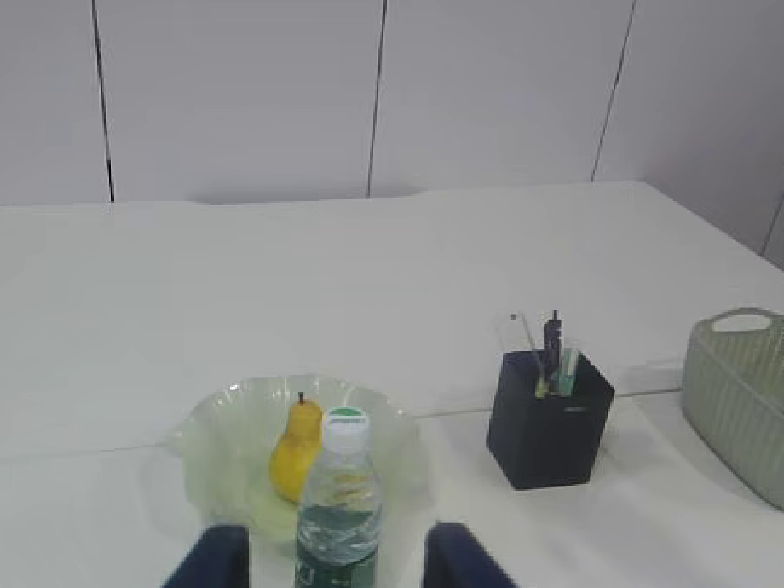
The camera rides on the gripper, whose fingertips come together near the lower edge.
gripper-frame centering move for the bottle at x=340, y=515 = 0.008 m right, 0.219 m down.
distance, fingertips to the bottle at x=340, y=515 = 0.438 m.
